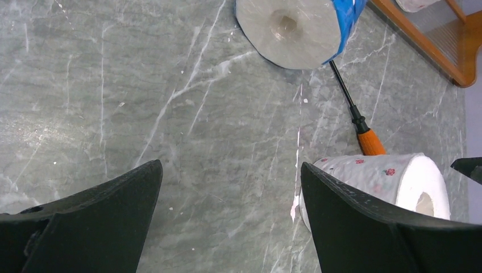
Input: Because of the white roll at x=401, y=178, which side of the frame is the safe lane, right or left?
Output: left
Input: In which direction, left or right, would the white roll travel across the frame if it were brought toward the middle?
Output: left
